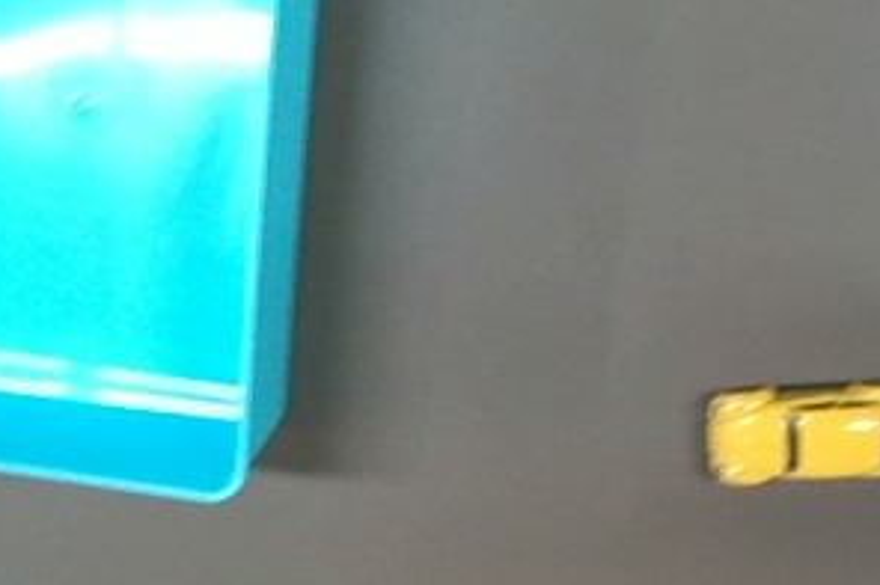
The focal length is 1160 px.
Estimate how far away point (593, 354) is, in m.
0.586
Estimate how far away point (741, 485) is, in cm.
59.7
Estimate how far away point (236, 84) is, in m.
0.561
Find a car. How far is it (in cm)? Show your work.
Pixel: (866, 426)
Edges: (814, 387), (818, 479)
Apparent size = √((818 - 814)² + (479 - 387)²) = 92 px
Actual size ≈ 4.5 cm
Distance from the camera = focal length · actual size / apparent size = 1160 · 4.5 / 92 = 56.7 cm
